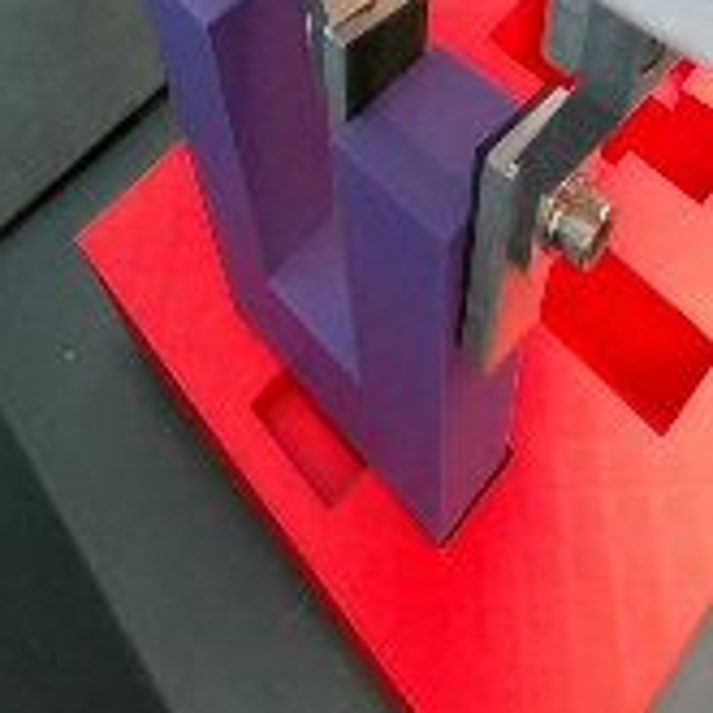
The camera depth at the spot at pixel <291, 481> is 215 millimetres.
From the viewpoint of this photo, the spot at pixel <412, 166> is 129 millimetres away.
By my estimate, the spot at pixel <183, 84> is 182 millimetres from the camera.
The spot at pixel <183, 162> is more remote from the camera than the spot at pixel <66, 654> by 55 millimetres.
A straight line from the spot at pixel <66, 654> to the spot at pixel <183, 84> would be 142 millimetres long.
Of the pair the spot at pixel <261, 123> and the spot at pixel <391, 270>, the one farther out is the spot at pixel <261, 123>.
